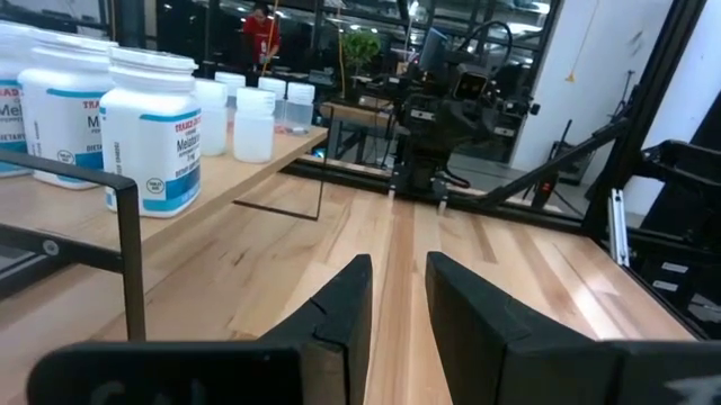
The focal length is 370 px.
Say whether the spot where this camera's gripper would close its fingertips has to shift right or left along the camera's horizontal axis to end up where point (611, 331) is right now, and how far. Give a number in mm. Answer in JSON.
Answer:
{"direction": "right", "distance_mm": 293}

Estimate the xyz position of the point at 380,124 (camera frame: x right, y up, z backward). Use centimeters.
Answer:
(10.1, 51.1, -226.8)

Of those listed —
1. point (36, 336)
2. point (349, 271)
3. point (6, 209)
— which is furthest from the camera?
point (36, 336)

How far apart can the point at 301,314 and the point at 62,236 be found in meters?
0.158

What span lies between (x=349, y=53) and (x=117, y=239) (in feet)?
8.965

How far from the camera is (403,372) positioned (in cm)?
32.3

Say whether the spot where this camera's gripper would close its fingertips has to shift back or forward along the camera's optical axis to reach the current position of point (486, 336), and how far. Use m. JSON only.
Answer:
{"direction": "back", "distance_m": 0.045}

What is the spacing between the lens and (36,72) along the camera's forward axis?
190mm

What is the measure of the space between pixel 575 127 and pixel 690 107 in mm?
1475

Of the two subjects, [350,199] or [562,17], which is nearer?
[350,199]

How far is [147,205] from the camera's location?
0.629 feet

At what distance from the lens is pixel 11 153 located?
159 mm

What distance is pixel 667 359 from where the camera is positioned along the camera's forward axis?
0.115ft

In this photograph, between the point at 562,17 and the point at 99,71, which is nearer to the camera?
the point at 99,71

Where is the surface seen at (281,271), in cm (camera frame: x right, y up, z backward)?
(-10.0, -7.9, -44.1)

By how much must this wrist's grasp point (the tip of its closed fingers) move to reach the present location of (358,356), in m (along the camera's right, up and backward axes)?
(-0.011, -0.009, 0.041)

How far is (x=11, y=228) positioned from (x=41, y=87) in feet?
0.250

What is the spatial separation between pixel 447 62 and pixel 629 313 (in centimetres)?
45.4

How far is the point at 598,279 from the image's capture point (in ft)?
1.889

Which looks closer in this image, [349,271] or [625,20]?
[349,271]

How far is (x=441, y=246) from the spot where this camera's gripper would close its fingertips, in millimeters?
496

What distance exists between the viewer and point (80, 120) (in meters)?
0.197

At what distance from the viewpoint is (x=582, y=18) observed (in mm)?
3623

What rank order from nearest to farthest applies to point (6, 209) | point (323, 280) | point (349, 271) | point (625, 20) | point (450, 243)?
1. point (349, 271)
2. point (6, 209)
3. point (323, 280)
4. point (450, 243)
5. point (625, 20)

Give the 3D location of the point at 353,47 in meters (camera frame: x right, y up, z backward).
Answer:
(-0.079, 1.153, -2.640)

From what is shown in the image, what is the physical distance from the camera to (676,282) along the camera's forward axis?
749mm

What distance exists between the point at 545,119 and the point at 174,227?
4389 millimetres
